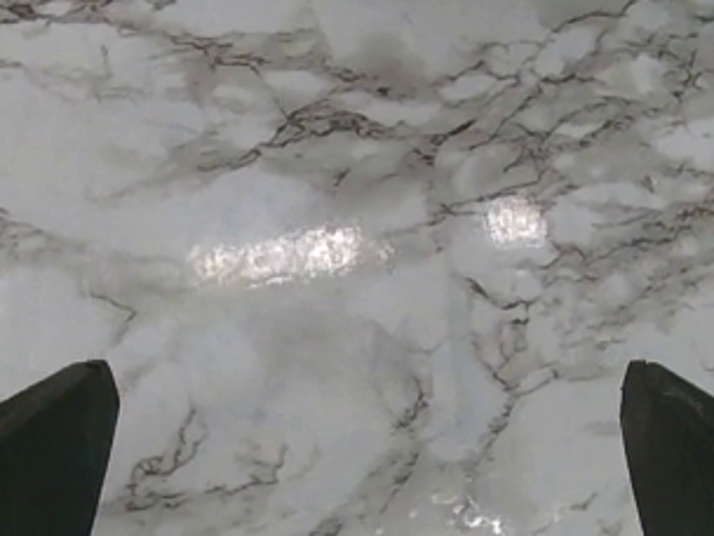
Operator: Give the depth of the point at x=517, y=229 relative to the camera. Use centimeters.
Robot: 34.1cm
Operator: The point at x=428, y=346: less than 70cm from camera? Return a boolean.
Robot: true
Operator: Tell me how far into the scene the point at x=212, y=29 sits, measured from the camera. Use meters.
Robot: 0.307m
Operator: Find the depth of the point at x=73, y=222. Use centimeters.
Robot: 28.4cm
